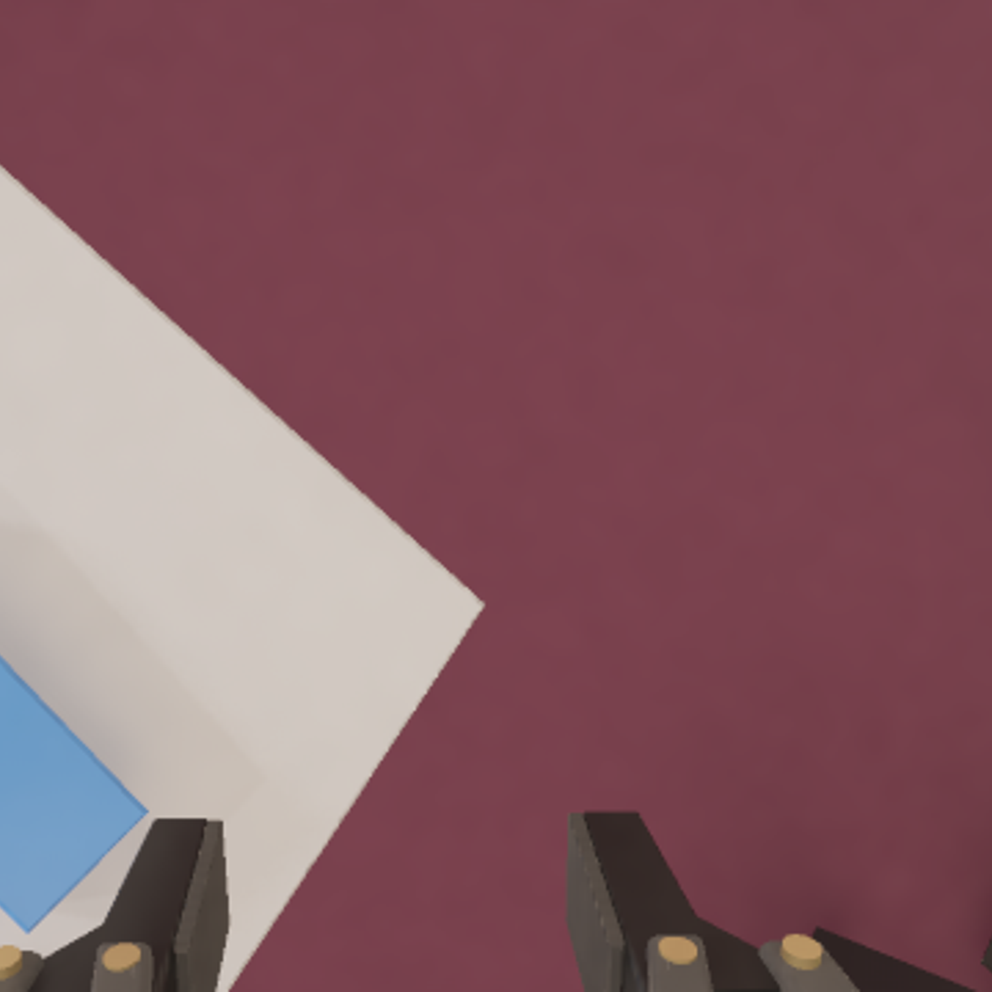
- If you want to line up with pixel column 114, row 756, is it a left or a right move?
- Left.
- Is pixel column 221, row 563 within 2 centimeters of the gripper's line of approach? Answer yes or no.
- No.
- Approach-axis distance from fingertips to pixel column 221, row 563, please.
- Approx. 133 millimeters.
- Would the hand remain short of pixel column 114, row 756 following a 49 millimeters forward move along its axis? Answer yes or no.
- Yes.
